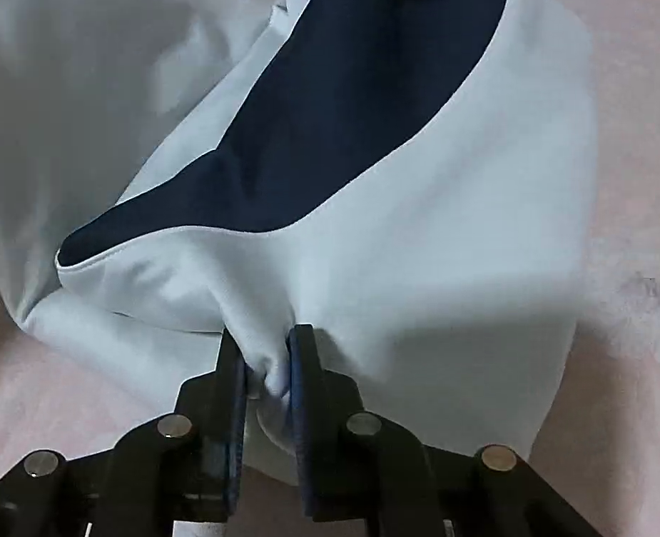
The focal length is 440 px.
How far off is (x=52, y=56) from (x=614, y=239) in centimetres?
24.4

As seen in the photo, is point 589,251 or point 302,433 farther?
point 589,251

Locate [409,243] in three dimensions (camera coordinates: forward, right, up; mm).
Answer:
(138, 26, 8)

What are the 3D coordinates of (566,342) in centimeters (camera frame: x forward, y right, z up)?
(12.9, 7.9, -2.6)

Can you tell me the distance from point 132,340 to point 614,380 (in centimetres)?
16.6

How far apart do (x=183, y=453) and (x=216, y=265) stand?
66 millimetres

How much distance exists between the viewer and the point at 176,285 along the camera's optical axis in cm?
12.6

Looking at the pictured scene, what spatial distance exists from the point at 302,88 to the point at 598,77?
8.29 inches

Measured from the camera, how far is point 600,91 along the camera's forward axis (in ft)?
0.722

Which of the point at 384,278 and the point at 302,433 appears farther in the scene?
the point at 384,278

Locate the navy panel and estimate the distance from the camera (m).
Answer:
(338,88), 0.154 m

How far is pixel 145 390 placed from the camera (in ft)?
0.428

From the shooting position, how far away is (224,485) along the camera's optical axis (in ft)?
0.213

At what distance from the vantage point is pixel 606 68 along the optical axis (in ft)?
0.770

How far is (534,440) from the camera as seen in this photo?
4.77 inches

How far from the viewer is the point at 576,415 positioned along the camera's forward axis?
12.4 centimetres

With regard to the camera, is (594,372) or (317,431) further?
(594,372)

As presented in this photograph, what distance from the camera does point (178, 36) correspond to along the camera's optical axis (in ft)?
0.624
